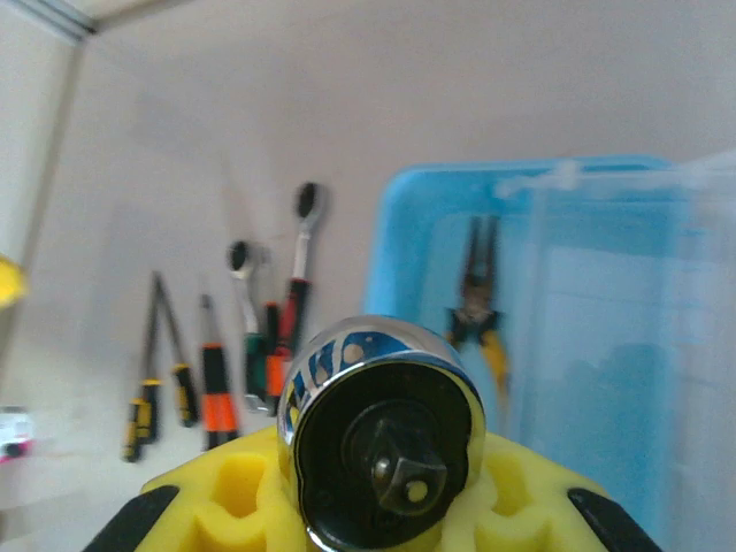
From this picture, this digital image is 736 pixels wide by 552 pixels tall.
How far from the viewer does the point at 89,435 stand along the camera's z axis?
1.628 ft

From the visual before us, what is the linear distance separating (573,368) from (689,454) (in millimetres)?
69

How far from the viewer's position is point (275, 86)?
443 mm

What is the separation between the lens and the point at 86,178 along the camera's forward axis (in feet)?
1.955

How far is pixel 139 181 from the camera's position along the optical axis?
1.744 feet

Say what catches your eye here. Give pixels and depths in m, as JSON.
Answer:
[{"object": "ratchet", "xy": [380, 431], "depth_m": 0.063}]

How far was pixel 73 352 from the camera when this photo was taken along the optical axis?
0.540 m

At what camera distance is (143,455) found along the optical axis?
0.446 m

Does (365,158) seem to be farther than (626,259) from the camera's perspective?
Yes

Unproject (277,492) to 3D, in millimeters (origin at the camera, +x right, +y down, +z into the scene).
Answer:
(-12, 31, 64)

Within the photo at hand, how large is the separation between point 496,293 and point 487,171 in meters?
0.089

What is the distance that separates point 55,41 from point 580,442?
856 millimetres

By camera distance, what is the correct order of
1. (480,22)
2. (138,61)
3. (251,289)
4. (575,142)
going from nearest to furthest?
(575,142)
(480,22)
(251,289)
(138,61)

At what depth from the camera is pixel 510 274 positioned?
0.971ft

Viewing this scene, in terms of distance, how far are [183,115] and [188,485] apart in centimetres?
52.8

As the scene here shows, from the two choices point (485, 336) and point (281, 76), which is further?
point (281, 76)

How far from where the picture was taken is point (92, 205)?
0.576 metres

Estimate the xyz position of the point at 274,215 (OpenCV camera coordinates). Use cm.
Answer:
(-8.3, -5.5, 41.3)
